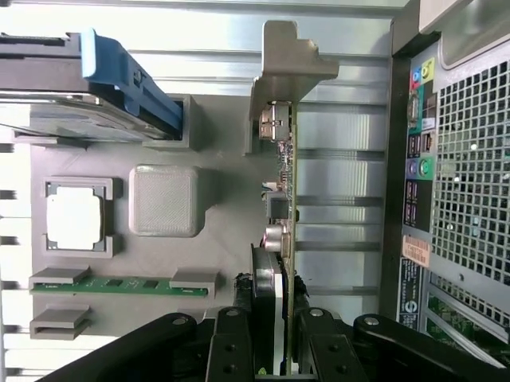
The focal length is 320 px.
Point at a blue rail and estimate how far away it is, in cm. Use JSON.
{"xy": [127, 79], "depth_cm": 12.2}
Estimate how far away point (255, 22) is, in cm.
26.0
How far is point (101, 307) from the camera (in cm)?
26.7
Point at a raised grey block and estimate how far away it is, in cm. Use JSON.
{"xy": [163, 199], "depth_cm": 12.2}
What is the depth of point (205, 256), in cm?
26.8
